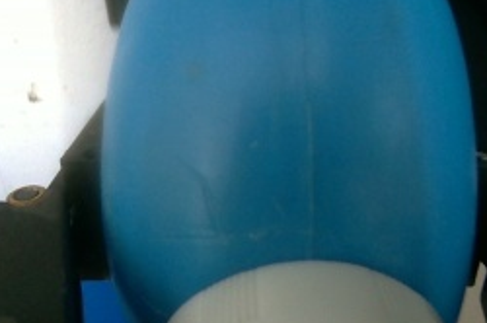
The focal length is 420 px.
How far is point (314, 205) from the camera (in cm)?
6.5
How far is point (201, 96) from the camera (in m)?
0.067
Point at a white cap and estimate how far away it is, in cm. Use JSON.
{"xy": [302, 310], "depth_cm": 5.6}
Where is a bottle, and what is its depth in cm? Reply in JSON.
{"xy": [293, 82], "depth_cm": 6.6}
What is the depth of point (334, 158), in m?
0.065
